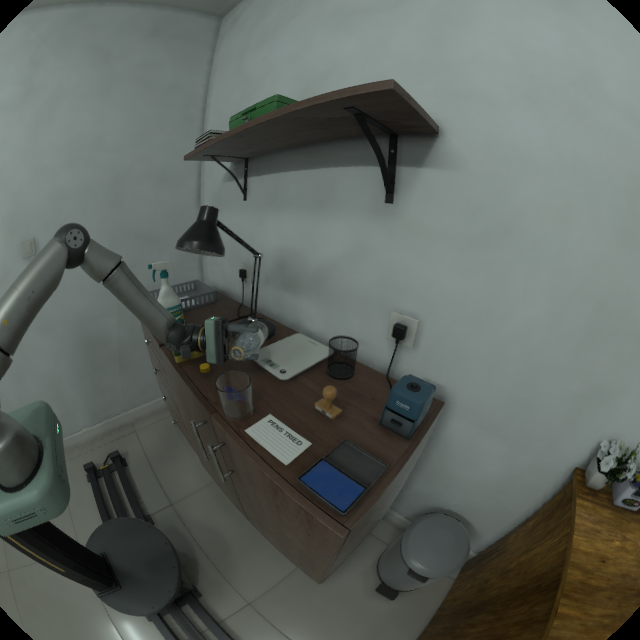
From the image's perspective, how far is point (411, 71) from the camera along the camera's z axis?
0.408 metres

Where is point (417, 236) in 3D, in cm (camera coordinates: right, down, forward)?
(23.5, -20.1, 57.3)

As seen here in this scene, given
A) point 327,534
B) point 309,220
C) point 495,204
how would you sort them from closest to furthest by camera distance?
point 327,534 → point 495,204 → point 309,220

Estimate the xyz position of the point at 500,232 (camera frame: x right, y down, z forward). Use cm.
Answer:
(38.4, -18.6, 43.6)

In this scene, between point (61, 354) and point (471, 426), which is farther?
point (61, 354)

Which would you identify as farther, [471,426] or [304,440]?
[471,426]

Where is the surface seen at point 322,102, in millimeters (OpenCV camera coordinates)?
(5, -409, 366)

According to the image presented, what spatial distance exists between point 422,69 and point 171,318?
90.2 cm

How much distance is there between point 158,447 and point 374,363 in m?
1.331

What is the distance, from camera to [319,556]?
427 mm

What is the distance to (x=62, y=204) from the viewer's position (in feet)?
2.263

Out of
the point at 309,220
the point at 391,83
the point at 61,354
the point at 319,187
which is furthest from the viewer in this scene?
the point at 61,354

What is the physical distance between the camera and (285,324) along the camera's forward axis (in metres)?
1.018

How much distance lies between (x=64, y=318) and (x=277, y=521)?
1.345m

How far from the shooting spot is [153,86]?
749 millimetres

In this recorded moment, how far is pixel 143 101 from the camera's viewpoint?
0.760 meters

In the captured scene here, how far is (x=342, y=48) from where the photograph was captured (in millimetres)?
480

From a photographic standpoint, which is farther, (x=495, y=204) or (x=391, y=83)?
(x=495, y=204)

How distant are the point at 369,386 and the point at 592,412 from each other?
619 millimetres

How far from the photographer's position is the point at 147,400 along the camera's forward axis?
4.489 feet

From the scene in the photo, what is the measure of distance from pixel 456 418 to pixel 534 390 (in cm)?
23.8

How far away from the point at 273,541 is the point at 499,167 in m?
1.291

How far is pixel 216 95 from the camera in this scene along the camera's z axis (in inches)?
36.86
